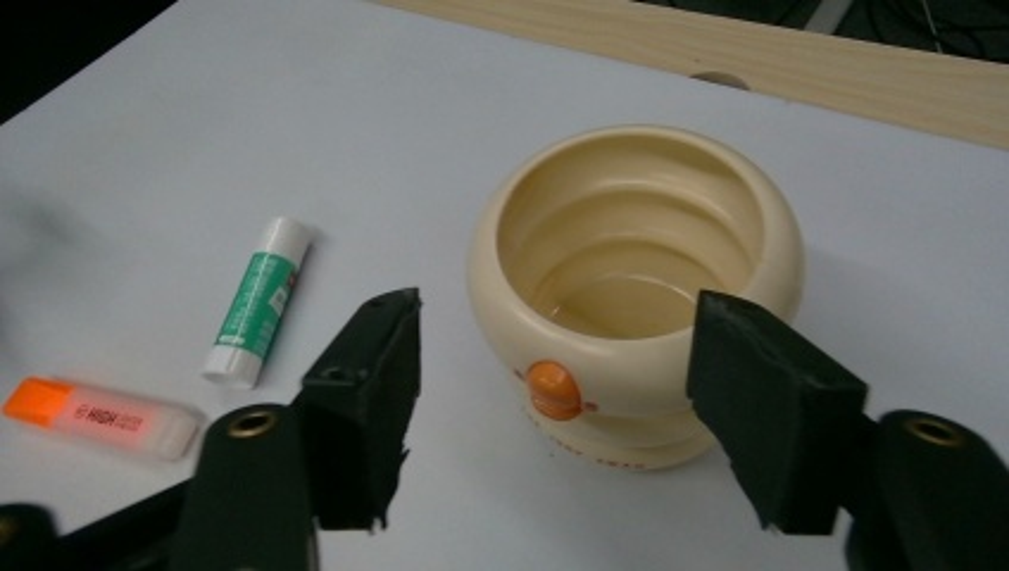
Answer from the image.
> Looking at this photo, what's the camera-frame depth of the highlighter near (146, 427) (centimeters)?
Close to 25.2 cm.
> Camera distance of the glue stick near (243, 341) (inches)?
Estimated at 10.2 in.
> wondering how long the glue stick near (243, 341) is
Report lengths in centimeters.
Estimated 9.6 cm.
